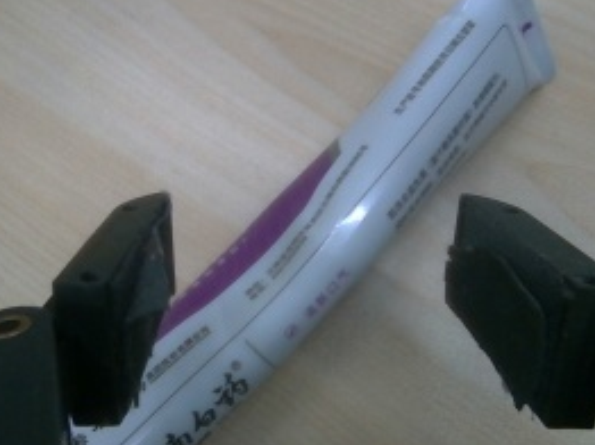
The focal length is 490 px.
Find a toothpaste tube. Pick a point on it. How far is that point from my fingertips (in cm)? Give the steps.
Where the fingertips would meet: at (305, 230), depth: about 11.2 cm
Toothpaste tube: at (246, 312), depth: about 12.5 cm
Ahead = object depth - fingertip depth = 12.5 - 11.2 = 1.3 cm
Right of the fingertips: about -1.4 cm
Down from the fingertips: about 2.2 cm
Distance = sqrt(ahead^2 + right^2 + down^2) = sqrt(1.3^2 + (-1.4)^2 + 2.2^2) = 2.9 cm
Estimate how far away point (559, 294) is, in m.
0.067
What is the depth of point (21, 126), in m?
0.165
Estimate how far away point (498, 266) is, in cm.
7.9
